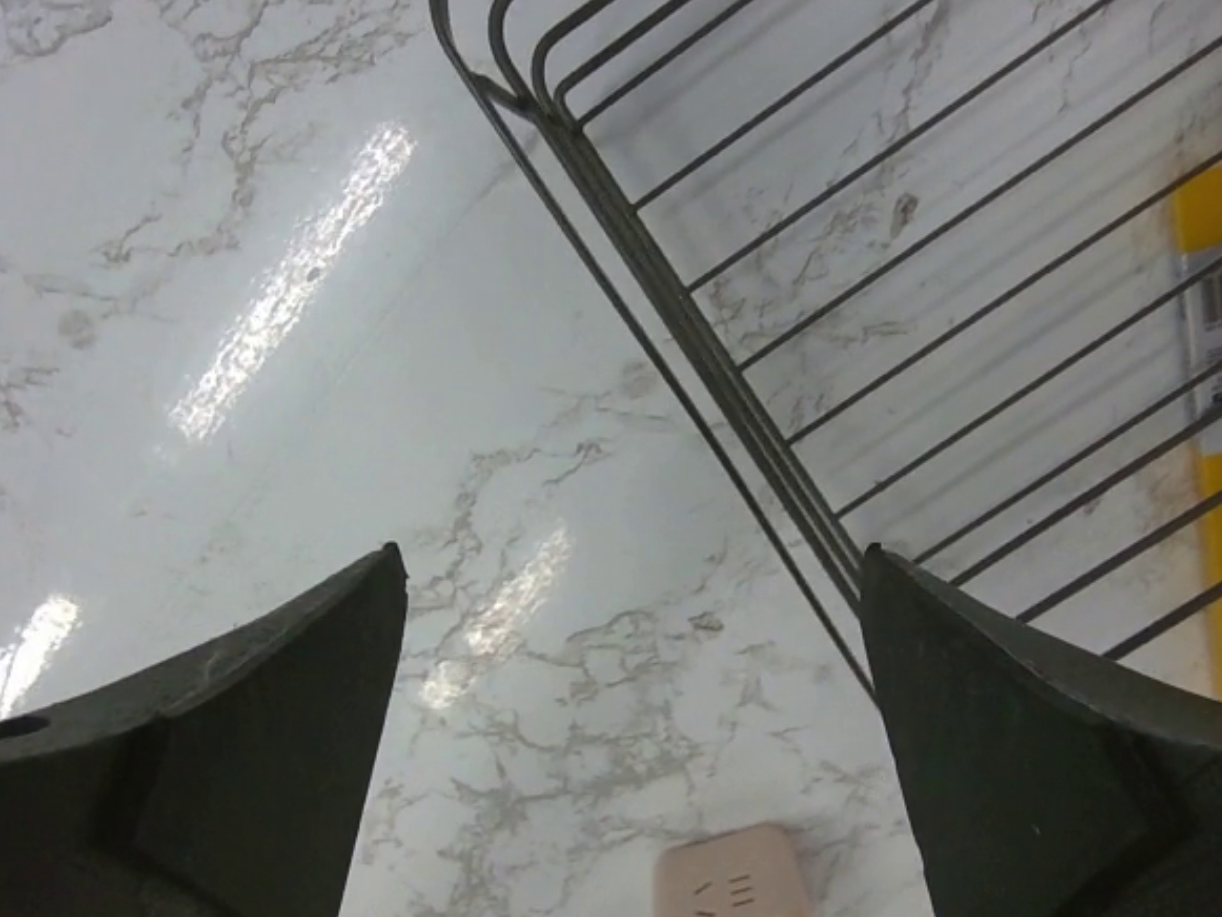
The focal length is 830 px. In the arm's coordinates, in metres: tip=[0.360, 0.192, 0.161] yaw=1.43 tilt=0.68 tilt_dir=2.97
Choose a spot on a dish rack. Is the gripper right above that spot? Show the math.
Dish rack: at (878, 179)
Going straight down, the gripper lands at: (624, 440)
Offset right in the picture ≈ 0.086 m
Offset up in the picture ≈ 0.089 m
Picture right, in the arm's axes = (cos(yaw), sin(yaw)) = (cos(1.43), sin(1.43)) = (0.140, 0.990)
Picture up, in the arm's axes = (-sin(yaw), cos(yaw)) = (-0.990, 0.140)
Move = offset right × picture right + offset up × picture up = 0.086 × (0.140, 0.990) + 0.089 × (-0.990, 0.140) = (-0.076, 0.098) m
New position = tip + move = (0.360, 0.192) + (-0.076, 0.098) = (0.284, 0.290) m
Distance to move = √((-0.076)² + 0.098²) = 0.124 m
Lined up (within 0.02 m)? 0.124 ≥ 0.02, so no
